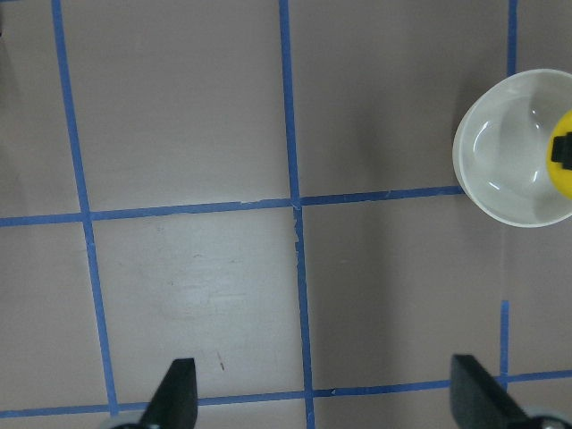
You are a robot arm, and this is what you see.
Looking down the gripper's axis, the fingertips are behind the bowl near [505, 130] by 31.7 cm.
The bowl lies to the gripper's right.
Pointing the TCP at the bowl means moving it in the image up.
